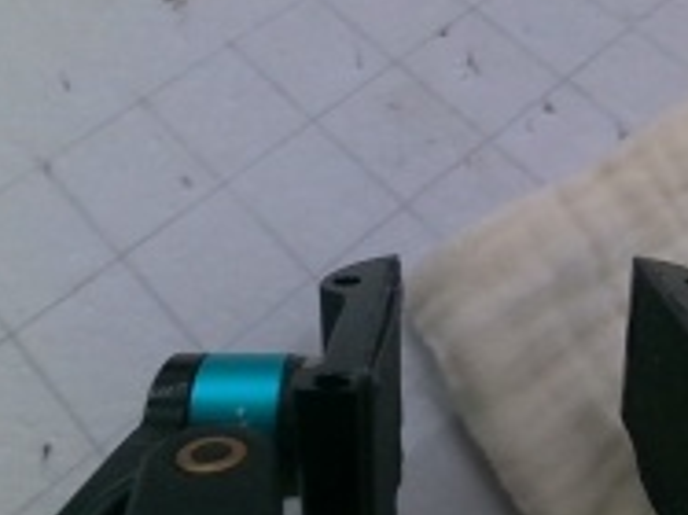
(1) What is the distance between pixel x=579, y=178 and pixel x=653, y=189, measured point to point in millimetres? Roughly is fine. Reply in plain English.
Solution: Somewhere around 13 mm.
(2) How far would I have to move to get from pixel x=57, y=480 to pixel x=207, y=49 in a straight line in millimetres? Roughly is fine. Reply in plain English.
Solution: Around 80 mm, point to point.
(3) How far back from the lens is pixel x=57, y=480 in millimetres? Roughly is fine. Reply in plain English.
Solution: It's roughly 115 mm from the lens.
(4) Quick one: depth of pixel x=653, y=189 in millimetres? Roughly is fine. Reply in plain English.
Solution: Estimated at 130 mm.
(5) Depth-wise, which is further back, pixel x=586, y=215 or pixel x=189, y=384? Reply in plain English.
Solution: The farther one is pixel x=586, y=215.
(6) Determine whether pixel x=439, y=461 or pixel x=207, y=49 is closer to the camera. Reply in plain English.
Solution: Pixel x=439, y=461, by the look of it.
